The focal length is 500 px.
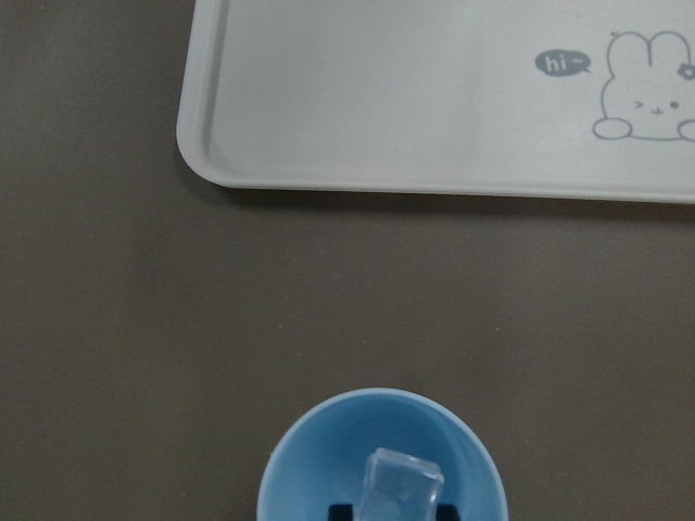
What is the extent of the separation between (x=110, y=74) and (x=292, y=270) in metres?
0.162

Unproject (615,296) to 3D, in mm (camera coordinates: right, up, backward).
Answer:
(127, -18, -240)

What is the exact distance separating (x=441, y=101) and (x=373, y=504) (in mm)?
199

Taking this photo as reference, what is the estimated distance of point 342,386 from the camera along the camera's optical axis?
0.799 ft

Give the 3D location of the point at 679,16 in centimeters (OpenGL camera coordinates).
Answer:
(17.7, 13.0, -26.7)

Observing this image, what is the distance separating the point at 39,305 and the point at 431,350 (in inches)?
8.12

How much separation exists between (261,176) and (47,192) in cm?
12.2

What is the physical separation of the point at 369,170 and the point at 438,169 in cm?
3.6

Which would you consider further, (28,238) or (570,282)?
(28,238)

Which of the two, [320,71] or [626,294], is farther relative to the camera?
[320,71]

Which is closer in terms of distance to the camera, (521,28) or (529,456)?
(529,456)

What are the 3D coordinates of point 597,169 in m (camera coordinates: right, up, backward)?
(0.125, 0.045, -0.253)

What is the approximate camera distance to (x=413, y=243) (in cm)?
25.5

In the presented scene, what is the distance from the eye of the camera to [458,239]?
253 millimetres

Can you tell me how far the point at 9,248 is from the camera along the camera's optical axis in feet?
0.901

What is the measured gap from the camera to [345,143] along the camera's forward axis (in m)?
0.268

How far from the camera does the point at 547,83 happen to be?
26.5cm

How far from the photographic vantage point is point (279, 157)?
0.886 feet

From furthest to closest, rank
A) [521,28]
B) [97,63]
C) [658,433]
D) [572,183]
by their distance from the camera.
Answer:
1. [97,63]
2. [521,28]
3. [572,183]
4. [658,433]

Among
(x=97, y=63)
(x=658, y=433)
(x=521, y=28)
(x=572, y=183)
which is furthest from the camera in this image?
(x=97, y=63)

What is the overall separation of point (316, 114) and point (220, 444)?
0.177 metres

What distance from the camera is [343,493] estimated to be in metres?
0.222

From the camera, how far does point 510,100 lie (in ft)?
0.870
